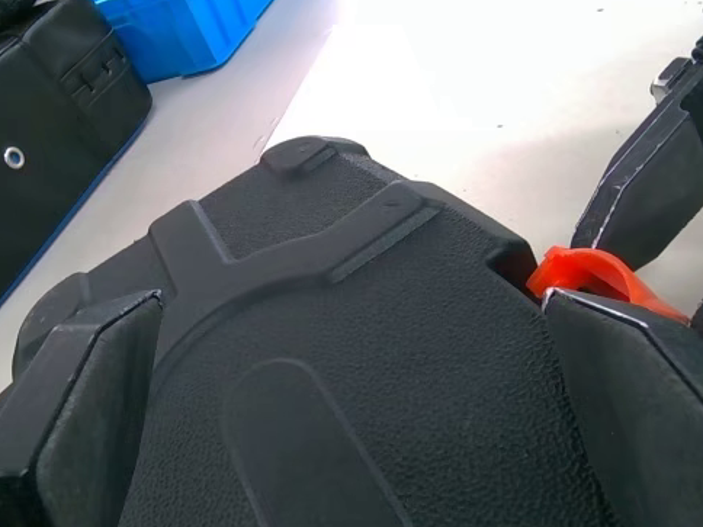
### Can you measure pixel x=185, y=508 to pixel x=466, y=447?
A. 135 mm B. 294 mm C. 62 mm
C

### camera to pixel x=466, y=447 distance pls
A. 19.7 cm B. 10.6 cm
B

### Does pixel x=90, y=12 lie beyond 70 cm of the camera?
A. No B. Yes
A

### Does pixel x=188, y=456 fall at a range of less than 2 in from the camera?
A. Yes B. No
B

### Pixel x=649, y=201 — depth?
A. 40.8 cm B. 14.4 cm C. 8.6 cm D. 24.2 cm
B

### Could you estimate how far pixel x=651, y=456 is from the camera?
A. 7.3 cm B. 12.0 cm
A

